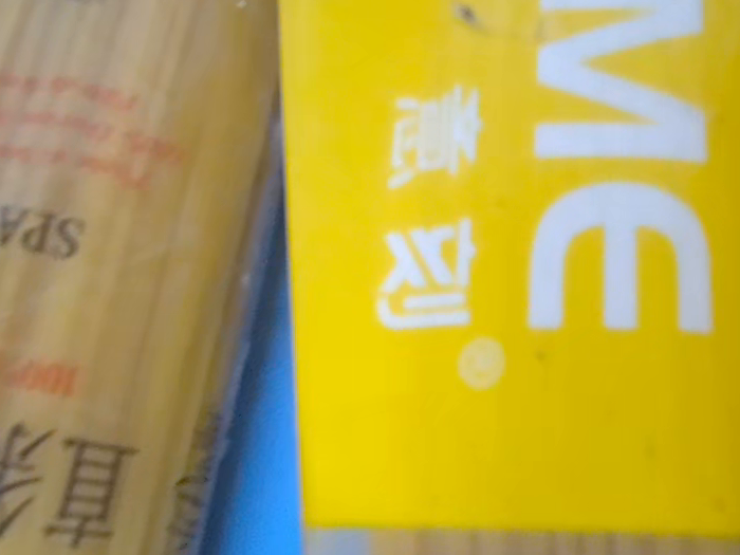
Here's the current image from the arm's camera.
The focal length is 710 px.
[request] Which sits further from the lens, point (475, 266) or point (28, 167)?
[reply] point (28, 167)
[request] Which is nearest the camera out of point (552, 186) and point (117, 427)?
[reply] point (552, 186)
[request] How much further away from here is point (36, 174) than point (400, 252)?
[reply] ~5.9 cm
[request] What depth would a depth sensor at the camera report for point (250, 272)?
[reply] ~12.7 cm
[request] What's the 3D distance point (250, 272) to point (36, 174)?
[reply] ~3.2 cm
